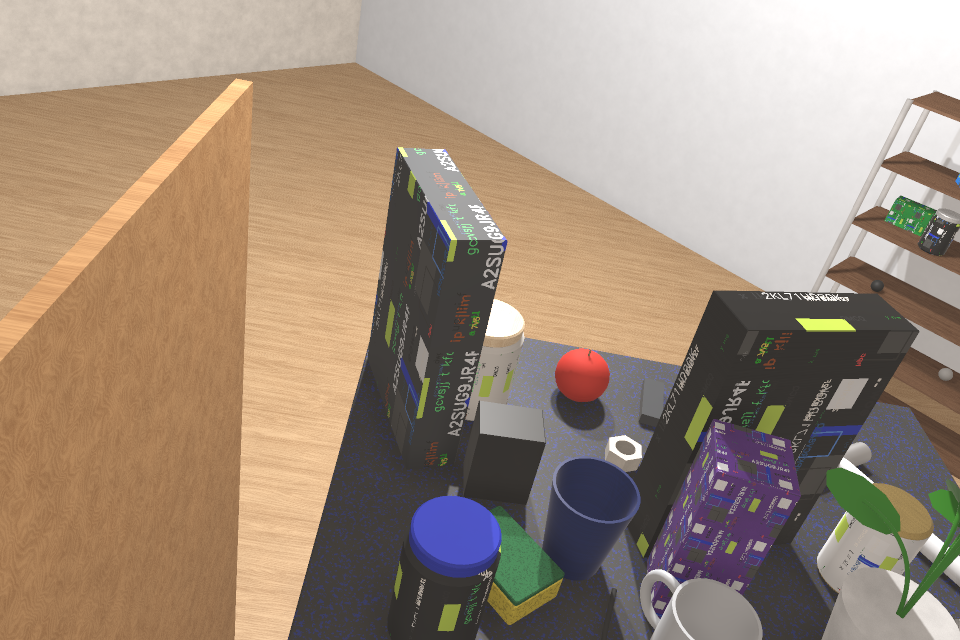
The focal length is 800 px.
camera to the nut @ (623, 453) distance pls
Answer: roughly 96.2 cm
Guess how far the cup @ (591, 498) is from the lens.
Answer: roughly 81.6 cm
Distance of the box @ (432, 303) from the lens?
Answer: roughly 76.9 cm
